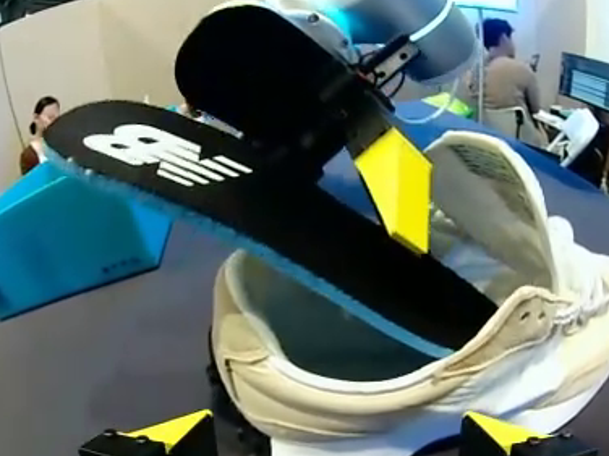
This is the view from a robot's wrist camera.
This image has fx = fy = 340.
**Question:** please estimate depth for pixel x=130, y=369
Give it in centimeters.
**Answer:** roughly 24.1 centimetres

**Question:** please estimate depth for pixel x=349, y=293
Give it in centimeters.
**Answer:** roughly 9.8 centimetres

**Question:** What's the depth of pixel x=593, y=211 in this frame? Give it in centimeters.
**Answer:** roughly 34.1 centimetres

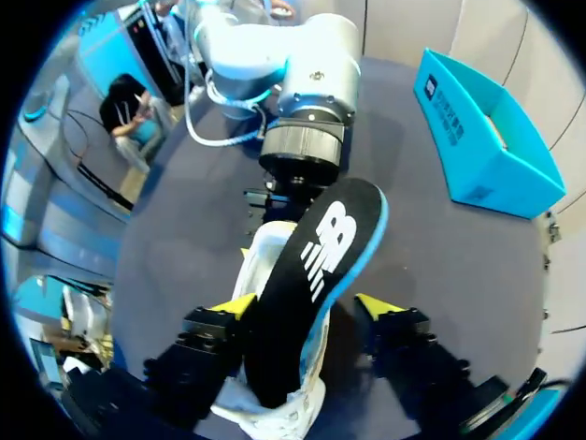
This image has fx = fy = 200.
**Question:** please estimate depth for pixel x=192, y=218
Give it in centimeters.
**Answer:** roughly 30.5 centimetres

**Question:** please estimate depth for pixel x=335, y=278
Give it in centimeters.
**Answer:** roughly 9.0 centimetres

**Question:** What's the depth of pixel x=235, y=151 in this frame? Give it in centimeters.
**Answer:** roughly 34.8 centimetres

